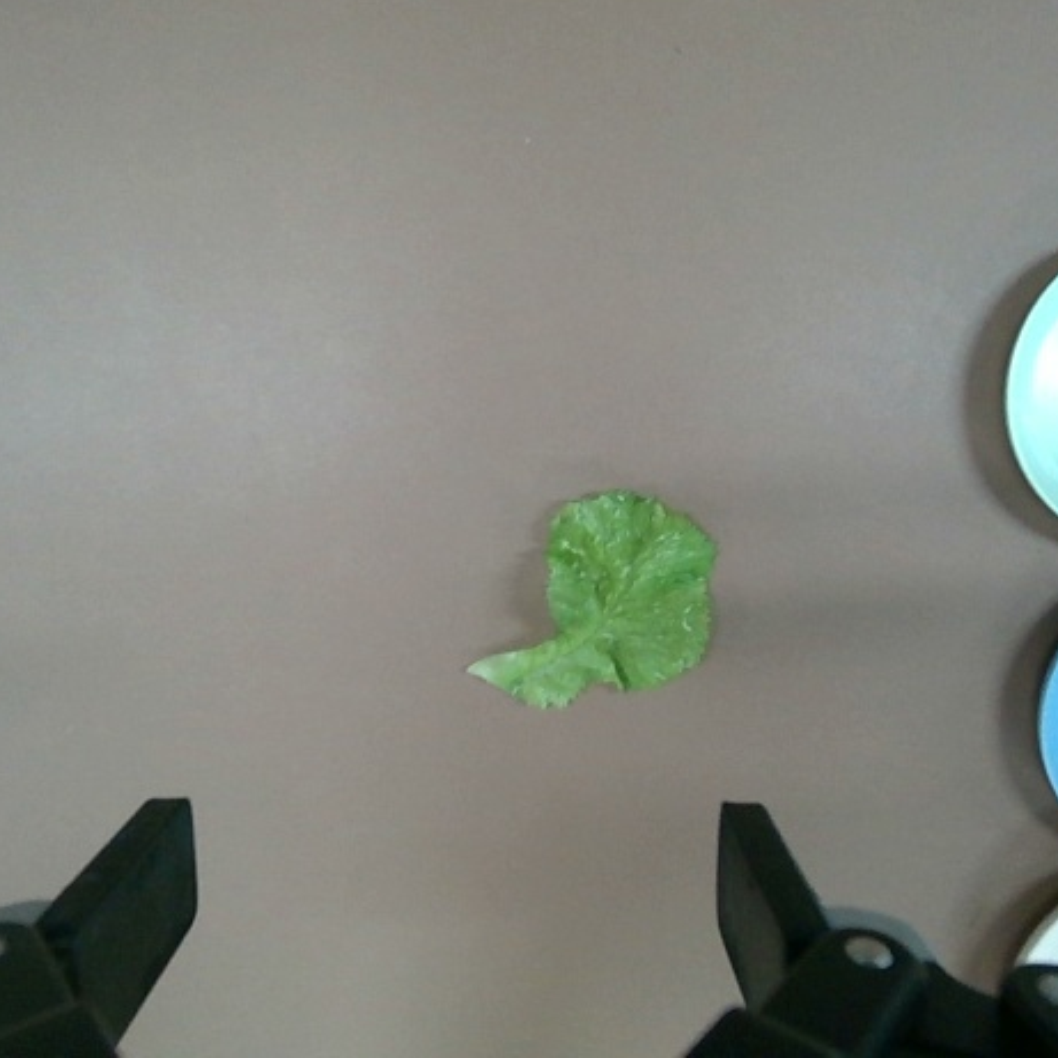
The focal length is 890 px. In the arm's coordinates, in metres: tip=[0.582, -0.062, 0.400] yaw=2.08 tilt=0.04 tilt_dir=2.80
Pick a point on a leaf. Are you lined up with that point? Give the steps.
Leaf: pixel (629, 563)
Going straight down, the gripper lands at: (480, 573)
Offset right in the picture ≈ 0.095 m
Offset up in the picture ≈ 0.006 m
Picture right, in the arm's axes = (cos(yaw), sin(yaw)) = (cos(2.08), sin(2.08)) = (-0.487, 0.873)
Picture up, in the arm's axes = (-sin(yaw), cos(yaw)) = (-0.873, -0.487)
Move = offset right · picture right + offset up · picture up = 0.095 · (-0.487, 0.873) + 0.006 · (-0.873, -0.487) = (-0.052, 0.080) m
Target = tip + move = (0.582, -0.062) + (-0.052, 0.080) = (0.530, 0.018) m
Length of the move = √((-0.052)² + 0.080²) = 0.095 m
Lined up (within 0.02 m)? 0.095 ≥ 0.02, so no
